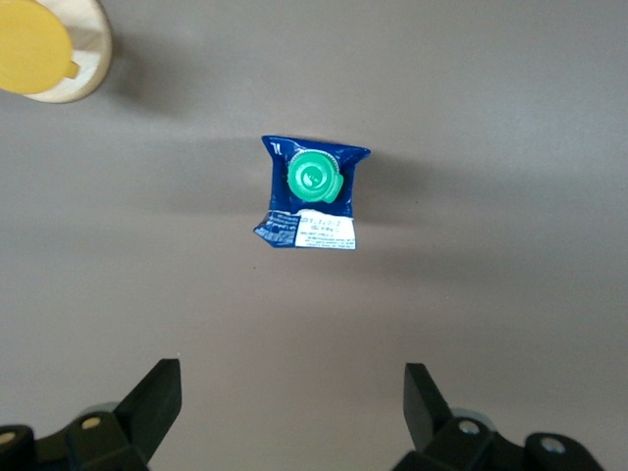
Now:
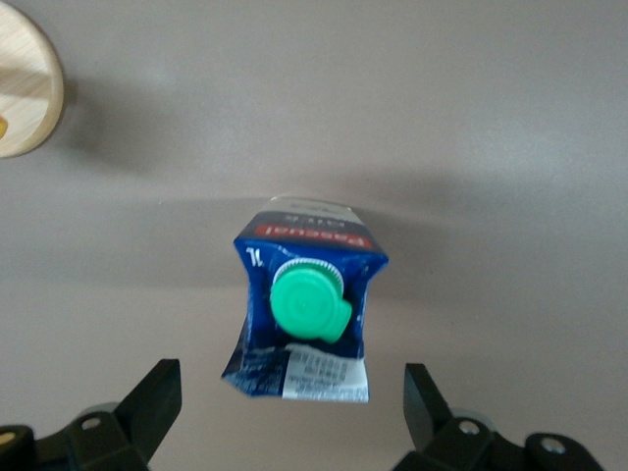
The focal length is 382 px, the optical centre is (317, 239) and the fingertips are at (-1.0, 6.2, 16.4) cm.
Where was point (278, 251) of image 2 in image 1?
[292, 144]
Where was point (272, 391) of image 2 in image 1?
[288, 242]
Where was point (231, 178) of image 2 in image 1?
[249, 120]
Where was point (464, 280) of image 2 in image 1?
[444, 209]
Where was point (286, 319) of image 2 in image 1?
[297, 188]
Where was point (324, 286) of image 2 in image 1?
[325, 164]
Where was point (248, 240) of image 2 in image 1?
[272, 137]
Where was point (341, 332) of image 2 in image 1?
[337, 194]
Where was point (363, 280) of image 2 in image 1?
[353, 164]
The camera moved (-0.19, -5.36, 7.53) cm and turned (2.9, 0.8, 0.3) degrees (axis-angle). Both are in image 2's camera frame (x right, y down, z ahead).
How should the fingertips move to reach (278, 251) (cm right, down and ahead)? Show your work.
Same point in image 1: (292, 144)
Lens distortion: small
Corrected for the turn = (292, 144) rotated by (-2.9, -0.8, -0.3) degrees = (287, 164)
Disparity in y = 164 − 251 = -87 px
Pixels from centre = 164 − 239 = -75 px
Depth = (focal length × move down − pixels from centre × move ahead) ÷ disparity = (382 × (-5.36) − (-75) × 7.53) ÷ (-87) = (-2047.52 − (-564.75)) ÷ (-87) = -1482.77 ÷ (-87) = 17.0 cm
Right of the camera = (x − centre x) × depth ÷ focal length = (278 − 317) × 17.0 ÷ 382 = -1.7 cm
Down from the camera = (y − centre y) × depth ÷ focal length = (251 − 239) × 17.0 ÷ 382 = 0.5 cm
From the fingertips = (right, down, depth) − fingertips = (-1.7, 0.5, 17.0) − (-1.0, 6.2, 16.4) = (-0.7, -5.7, 0.6) cm
Would the fingertips close on that exact spot? no
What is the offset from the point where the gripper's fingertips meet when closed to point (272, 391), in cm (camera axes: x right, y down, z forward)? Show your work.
Same point in image 1: (288, 242)
Lens distortion: small
Corrected for the turn = (288, 242) rotated by (-2.9, -0.8, -0.3) degrees = (283, 262)
Disparity in y = 262 − 391 = -129 px
Pixels from centre = 262 − 239 = 23 px
Depth = (focal length × move down − pixels from centre × move ahead) ÷ disparity = (382 × (-5.36) − 23 × 7.53) ÷ (-129) = (-2047.52 − 173.19) ÷ (-129) = -2220.71 ÷ (-129) = 17.2 cm
Right of the camera = (x − centre x) × depth ÷ focal length = (272 − 317) × 17.2 ÷ 382 = -2.0 cm
Down from the camera = (y − centre y) × depth ÷ focal length = (391 − 239) × 17.2 ÷ 382 = 6.8 cm
From the fingertips = (right, down, depth) − fingertips = (-2.0, 6.8, 17.2) − (-1.0, 6.2, 16.4) = (-1.0, 0.6, 0.8) cm
Would the fingertips close on that exact spot? maybe
